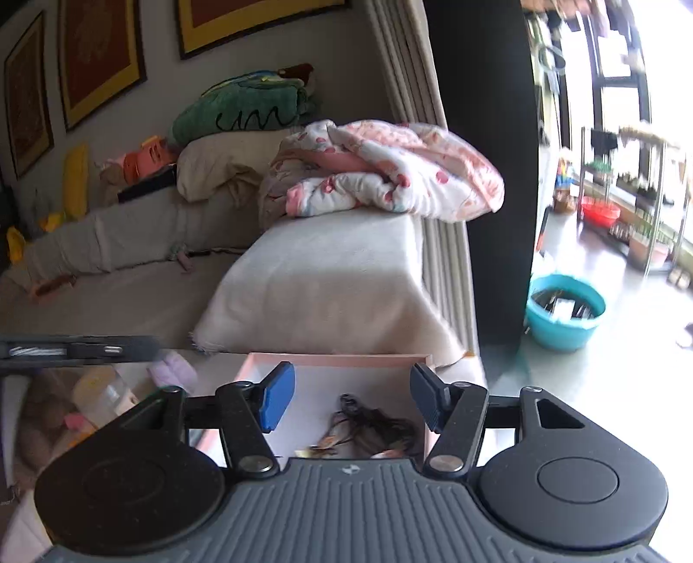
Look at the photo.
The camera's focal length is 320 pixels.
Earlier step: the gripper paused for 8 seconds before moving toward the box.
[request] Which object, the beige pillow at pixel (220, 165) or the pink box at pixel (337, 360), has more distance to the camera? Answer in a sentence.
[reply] Comparing the pink box at pixel (337, 360) and the beige pillow at pixel (220, 165), the more distant object is the beige pillow.
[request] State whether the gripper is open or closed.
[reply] It is open.
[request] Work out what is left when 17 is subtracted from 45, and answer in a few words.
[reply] 28 is left
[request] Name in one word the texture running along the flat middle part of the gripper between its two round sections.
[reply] Ridged
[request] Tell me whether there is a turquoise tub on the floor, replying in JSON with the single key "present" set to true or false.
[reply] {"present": true}
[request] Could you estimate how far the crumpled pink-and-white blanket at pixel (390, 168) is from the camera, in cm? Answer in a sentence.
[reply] The image puts the crumpled pink-and-white blanket at pixel (390, 168) at a depth of 45.4 cm.
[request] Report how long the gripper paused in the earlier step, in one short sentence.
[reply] The gripper paused for 8 seconds.
